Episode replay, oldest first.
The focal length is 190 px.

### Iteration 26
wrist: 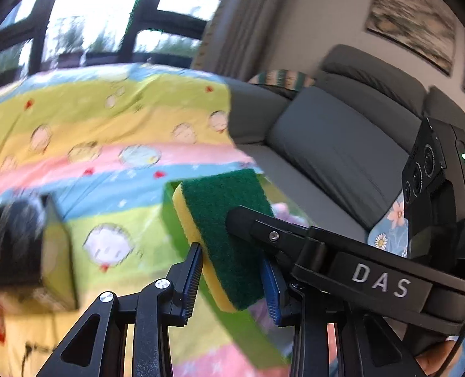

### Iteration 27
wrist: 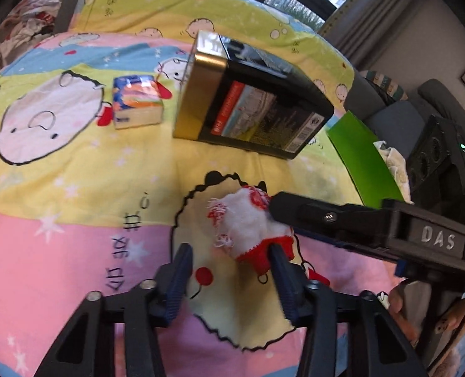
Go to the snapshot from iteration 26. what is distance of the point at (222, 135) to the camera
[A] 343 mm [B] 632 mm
[B] 632 mm
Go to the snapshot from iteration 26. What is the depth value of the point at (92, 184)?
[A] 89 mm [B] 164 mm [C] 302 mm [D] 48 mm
[C] 302 mm
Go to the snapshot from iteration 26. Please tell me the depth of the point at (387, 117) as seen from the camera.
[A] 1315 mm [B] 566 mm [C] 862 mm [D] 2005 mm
[B] 566 mm
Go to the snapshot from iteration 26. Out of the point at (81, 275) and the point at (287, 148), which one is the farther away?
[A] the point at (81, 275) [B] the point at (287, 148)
[B] the point at (287, 148)
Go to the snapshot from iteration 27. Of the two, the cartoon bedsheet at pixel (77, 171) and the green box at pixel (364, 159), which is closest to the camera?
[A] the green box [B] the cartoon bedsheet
[B] the cartoon bedsheet
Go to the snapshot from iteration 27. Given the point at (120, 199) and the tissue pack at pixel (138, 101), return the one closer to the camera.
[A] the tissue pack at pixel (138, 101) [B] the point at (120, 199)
[B] the point at (120, 199)
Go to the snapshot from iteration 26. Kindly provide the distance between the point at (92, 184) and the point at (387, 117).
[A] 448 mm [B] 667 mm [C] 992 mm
[C] 992 mm
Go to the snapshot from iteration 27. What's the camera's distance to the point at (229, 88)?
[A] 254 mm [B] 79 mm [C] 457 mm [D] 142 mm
[D] 142 mm
